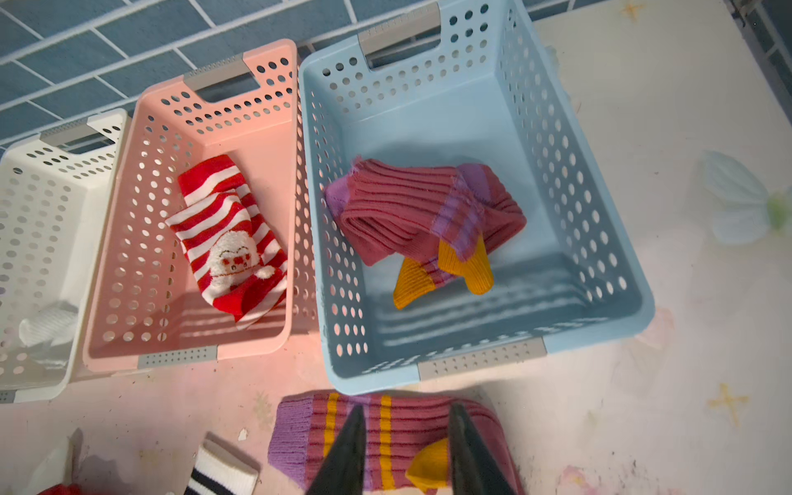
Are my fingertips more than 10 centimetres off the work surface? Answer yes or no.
Yes
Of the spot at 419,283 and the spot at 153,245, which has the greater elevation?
spot at 153,245
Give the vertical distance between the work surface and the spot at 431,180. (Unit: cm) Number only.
7.6
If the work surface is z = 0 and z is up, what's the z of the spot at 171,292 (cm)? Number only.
2.3
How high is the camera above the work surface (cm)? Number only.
28.2
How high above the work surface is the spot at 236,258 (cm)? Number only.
5.8
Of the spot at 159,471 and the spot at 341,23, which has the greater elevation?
spot at 341,23
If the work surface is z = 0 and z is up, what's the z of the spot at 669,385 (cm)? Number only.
0.0
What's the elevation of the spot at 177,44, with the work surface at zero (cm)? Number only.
9.6
